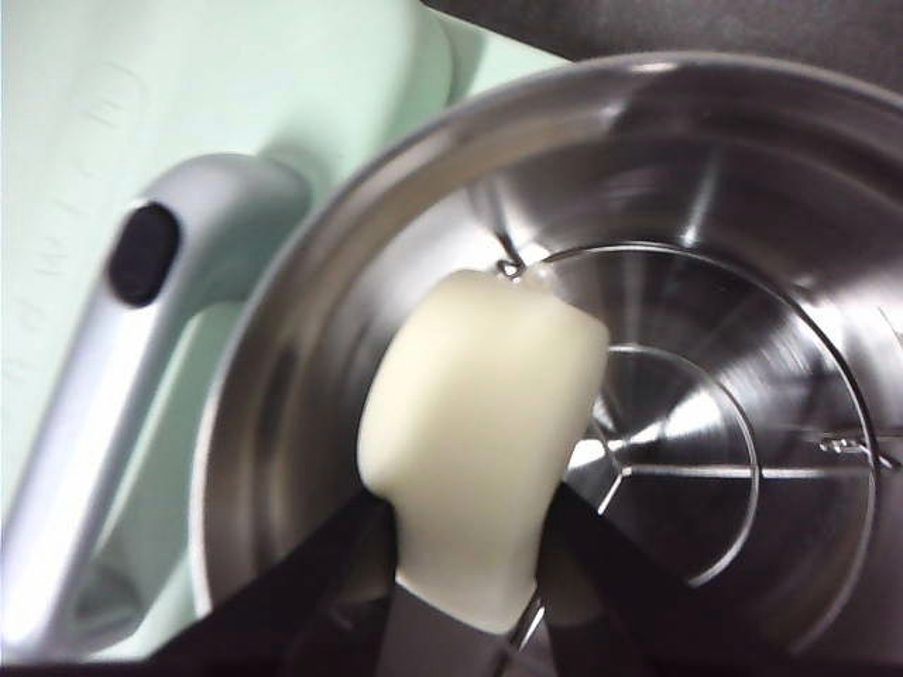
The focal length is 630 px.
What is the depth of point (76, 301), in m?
0.189
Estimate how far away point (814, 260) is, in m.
0.134
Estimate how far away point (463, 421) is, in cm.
10.3
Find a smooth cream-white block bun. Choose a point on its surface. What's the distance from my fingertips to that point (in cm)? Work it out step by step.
Where the fingertips would meet: pixel (467, 489), depth ≈ 12.3 cm
Smooth cream-white block bun: pixel (487, 381), depth ≈ 10.4 cm
Forward = object depth - fingertip depth = 10.4 - 12.3 = -1.9 cm
Right of the fingertips ≈ 0.3 cm
Down from the fingertips ≈ -2.2 cm
Straight-line distance = √(forward² + right² + down²) = √((-1.9)² + 0.3² + (-2.2)²) = 2.9 cm
